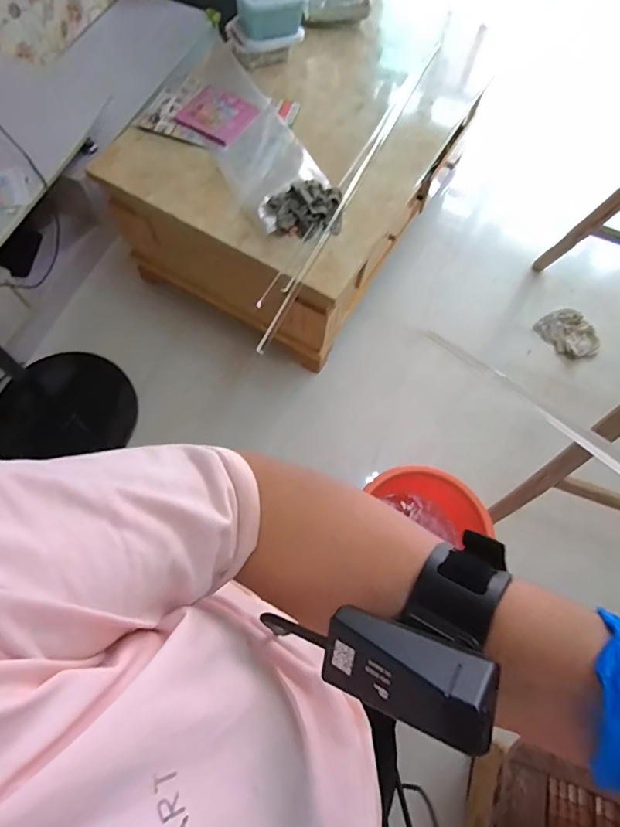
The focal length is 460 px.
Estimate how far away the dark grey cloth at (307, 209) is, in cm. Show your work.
Edges: (274, 230), (339, 190)
Actual size ≈ 20.0 cm
Size in the image = √((339 − 274)² + (230 − 190)²) = 76 px
Depth = focal length × actual size / size in the image = 460 × 20.0 / 76 = 121.1 cm
